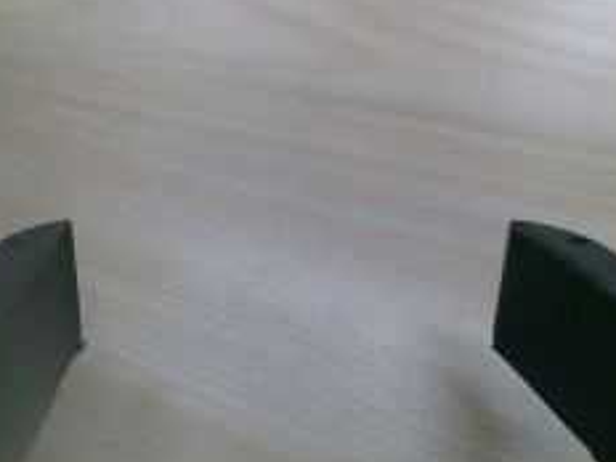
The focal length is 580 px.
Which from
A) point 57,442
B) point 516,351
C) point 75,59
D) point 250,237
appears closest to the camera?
point 516,351

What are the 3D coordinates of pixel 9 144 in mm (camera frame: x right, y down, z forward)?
(-86, -25, 156)

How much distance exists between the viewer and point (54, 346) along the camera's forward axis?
0.087 metres

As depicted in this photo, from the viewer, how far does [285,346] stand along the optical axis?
0.131 meters

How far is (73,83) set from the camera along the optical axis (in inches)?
6.54

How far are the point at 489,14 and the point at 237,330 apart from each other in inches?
4.74

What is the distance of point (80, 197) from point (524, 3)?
0.465 ft

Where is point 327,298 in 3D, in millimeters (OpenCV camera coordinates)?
(4, 16, 137)

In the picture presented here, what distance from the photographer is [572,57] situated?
17.0 centimetres

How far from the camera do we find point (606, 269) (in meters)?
0.084

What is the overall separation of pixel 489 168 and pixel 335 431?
0.252 feet

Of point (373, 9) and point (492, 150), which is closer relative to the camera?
point (492, 150)

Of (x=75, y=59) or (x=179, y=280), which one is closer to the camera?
(x=179, y=280)

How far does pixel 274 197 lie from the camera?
0.488 ft

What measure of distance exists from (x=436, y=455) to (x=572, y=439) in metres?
0.027

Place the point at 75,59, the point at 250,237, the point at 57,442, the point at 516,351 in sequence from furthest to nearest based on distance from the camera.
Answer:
the point at 75,59
the point at 250,237
the point at 57,442
the point at 516,351

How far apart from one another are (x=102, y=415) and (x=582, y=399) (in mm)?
93

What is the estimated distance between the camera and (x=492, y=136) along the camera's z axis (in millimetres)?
158

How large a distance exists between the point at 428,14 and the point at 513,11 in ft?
0.081

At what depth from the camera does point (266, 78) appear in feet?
0.546

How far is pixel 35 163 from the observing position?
15.3 cm

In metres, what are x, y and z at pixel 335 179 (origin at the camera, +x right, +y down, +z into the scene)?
(0.007, -0.013, 0.151)

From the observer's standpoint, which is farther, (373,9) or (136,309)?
(373,9)
